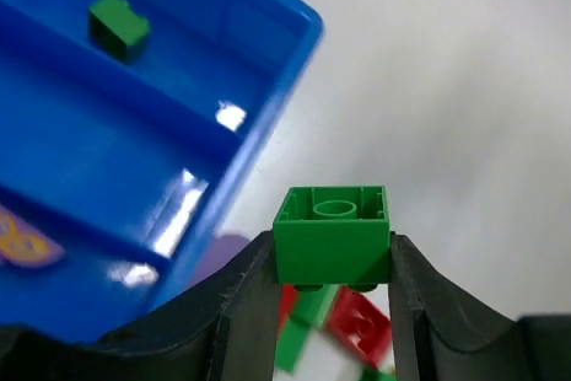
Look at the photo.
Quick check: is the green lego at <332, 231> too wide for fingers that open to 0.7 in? Yes
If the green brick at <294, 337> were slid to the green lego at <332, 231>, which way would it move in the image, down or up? up
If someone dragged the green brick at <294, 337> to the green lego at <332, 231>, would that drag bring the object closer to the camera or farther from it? closer
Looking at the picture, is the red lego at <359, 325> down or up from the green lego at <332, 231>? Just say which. down
